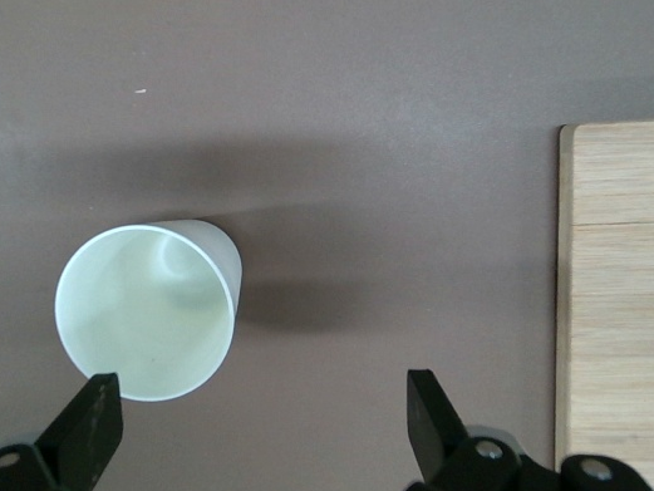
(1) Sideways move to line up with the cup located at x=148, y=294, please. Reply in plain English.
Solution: Compared with the fingertips, the cup located at x=148, y=294 sits off to the side by 6.7 cm to the left.
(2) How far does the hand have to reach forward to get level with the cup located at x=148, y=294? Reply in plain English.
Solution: Projected onto the approach axis, the distance from the fingertips to the cup located at x=148, y=294 comes to 9.7 cm.
